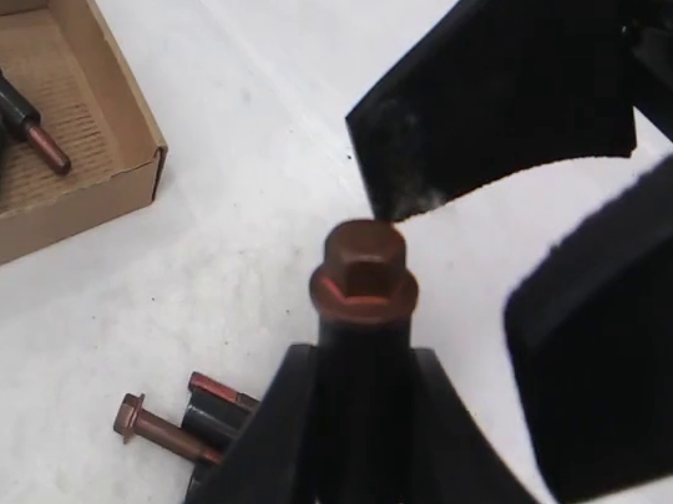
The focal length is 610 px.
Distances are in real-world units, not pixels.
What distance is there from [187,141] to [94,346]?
137 mm

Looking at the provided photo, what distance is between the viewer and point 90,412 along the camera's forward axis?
0.904 ft

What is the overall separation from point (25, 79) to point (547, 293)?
13.97 inches

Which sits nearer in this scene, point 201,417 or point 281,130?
point 201,417

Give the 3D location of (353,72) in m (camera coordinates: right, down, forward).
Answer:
(0.013, -0.134, 0.453)

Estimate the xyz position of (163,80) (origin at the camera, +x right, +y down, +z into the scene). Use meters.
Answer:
(-0.108, -0.108, 0.386)

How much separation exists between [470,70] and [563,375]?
7.2 cm

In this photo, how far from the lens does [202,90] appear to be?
1.290 ft

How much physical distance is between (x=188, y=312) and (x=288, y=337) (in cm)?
5.3

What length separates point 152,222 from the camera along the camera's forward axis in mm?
334

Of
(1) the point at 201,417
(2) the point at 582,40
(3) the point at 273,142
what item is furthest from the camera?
(3) the point at 273,142

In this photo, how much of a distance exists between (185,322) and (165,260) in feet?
0.120

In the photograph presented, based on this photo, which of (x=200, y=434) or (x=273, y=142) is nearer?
(x=200, y=434)

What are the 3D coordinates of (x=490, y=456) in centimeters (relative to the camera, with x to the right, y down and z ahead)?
(2.1, 2.8, 8.7)

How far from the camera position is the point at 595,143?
0.440 ft

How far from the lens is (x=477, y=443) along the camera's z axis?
0.089 metres

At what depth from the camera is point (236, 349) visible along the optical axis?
0.315m

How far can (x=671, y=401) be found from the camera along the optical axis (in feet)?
0.245

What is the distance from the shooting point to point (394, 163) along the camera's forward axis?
12.8 cm

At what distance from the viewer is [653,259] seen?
0.219ft

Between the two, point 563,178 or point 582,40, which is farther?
point 563,178

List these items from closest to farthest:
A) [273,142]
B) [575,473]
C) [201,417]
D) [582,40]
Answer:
1. [575,473]
2. [582,40]
3. [201,417]
4. [273,142]

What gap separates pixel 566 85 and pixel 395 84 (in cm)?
3.7
